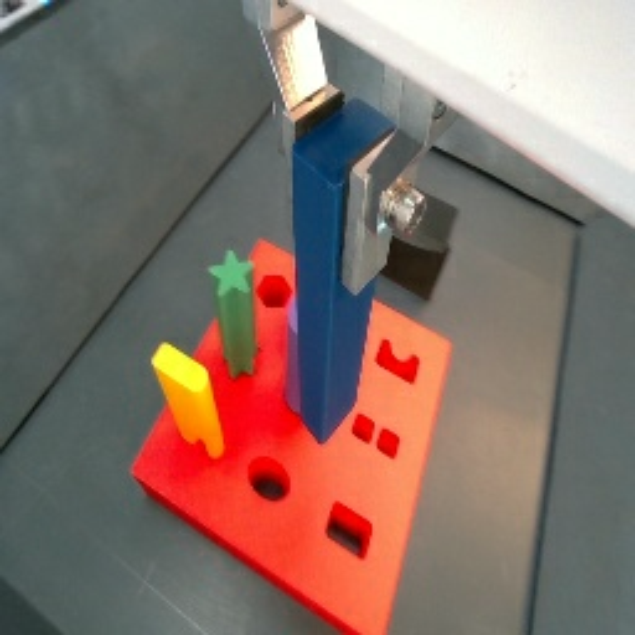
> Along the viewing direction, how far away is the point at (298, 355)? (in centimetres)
21.1 cm
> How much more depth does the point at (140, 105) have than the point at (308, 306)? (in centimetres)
30.4 cm
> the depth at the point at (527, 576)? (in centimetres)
36.3 cm
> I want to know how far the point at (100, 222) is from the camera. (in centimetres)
44.2 cm
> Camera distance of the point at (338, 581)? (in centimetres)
30.5 cm
